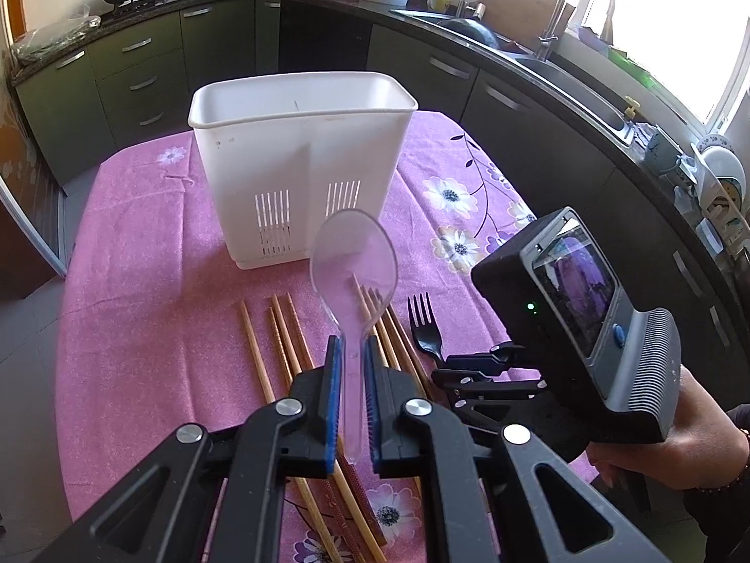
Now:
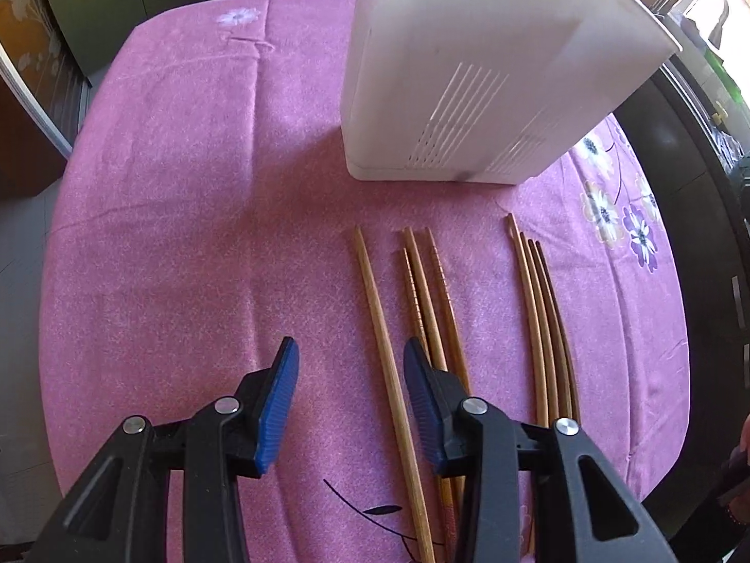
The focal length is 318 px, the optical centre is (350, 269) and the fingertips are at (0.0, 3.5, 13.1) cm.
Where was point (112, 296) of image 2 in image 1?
[105, 352]
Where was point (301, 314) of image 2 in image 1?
[211, 353]
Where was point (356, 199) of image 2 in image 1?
[241, 282]
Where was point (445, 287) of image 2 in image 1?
[299, 328]
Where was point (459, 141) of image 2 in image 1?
[287, 234]
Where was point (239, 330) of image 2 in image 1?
[177, 364]
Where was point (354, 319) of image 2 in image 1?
[242, 354]
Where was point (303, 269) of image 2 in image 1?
[211, 327]
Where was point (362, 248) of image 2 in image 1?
[244, 310]
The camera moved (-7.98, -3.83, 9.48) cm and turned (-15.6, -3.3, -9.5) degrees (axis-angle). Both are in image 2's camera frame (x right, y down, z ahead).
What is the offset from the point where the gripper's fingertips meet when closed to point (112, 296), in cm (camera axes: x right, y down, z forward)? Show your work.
Match in image 1: (105, 352)
Lens distortion: too large to triangulate
Depth ≈ 14.0 cm
Right of the camera ≈ -13.3 cm
Down from the camera ≈ 1.6 cm
From the fingertips = (right, down, depth) - fingertips = (-13.3, 1.6, 14.0) - (0.0, 3.5, 13.1) = (-13.3, -1.9, 0.9) cm
If I closed now, would that point be between the fingertips? no
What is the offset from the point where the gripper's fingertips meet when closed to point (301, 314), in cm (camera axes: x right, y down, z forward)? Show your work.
Match in image 1: (211, 353)
Lens distortion: too large to triangulate
Depth ≈ 15.4 cm
Right of the camera = (x - centre x) * depth / focal length = (301 - 350) * 15.4 / 318 = -2.4 cm
Down from the camera = (y - centre y) * depth / focal length = (314 - 269) * 15.4 / 318 = 2.2 cm
From the fingertips = (right, down, depth) - fingertips = (-2.4, 2.2, 15.4) - (0.0, 3.5, 13.1) = (-2.4, -1.3, 2.3) cm
If I closed now, would that point be between the fingertips? no
